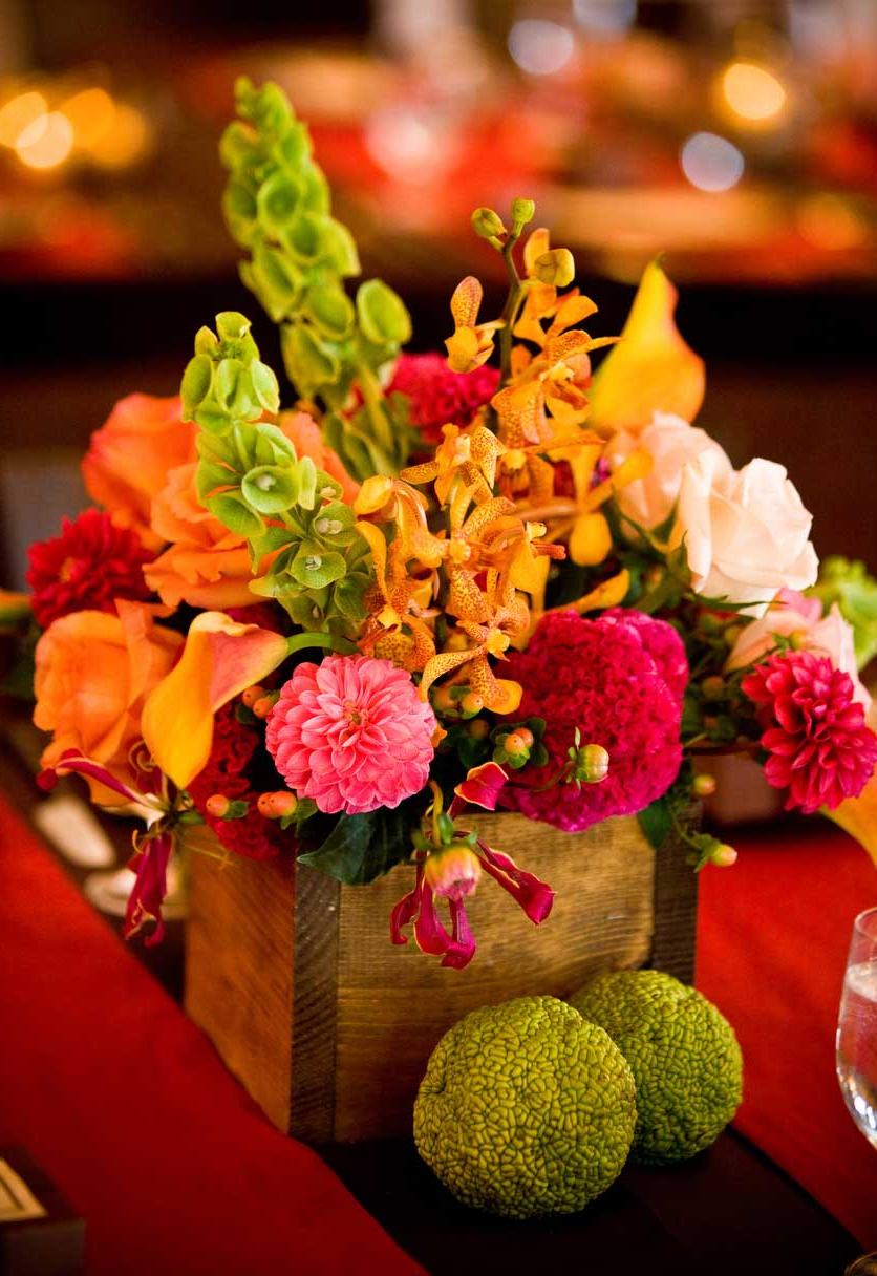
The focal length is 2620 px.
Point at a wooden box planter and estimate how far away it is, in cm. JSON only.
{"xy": [401, 1002], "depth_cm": 128.8}
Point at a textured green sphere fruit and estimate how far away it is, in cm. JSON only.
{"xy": [527, 1109], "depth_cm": 118.2}
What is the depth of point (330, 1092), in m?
1.293
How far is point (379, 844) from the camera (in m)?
1.234
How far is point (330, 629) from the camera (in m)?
1.218
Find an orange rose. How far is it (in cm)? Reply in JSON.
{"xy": [100, 685], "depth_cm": 126.2}
